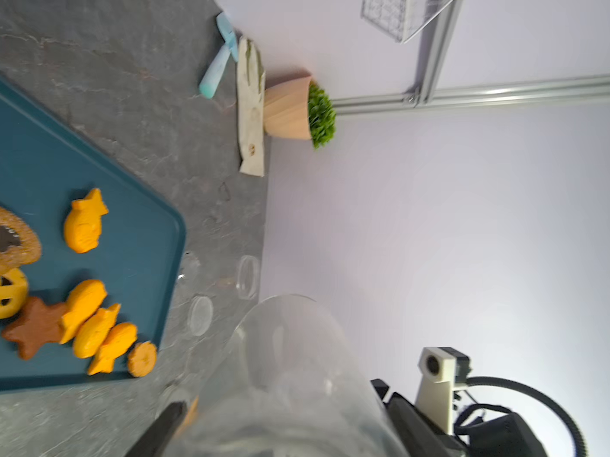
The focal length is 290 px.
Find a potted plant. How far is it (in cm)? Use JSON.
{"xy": [299, 113], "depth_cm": 66.7}
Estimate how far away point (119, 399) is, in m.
0.362
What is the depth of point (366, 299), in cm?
77.9
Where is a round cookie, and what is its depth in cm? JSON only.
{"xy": [5, 245], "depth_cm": 22.6}
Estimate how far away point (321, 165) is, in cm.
81.7
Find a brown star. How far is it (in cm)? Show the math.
Pixel: (34, 329)
Edge pixels: (20, 313), (57, 342)
Apparent size = √((57 − 20)² + (342 − 313)²) = 47 px
Actual size ≈ 3.9 cm
Depth = focal length × actual size / apparent size = 290 × 3.9 / 47 = 24.1 cm
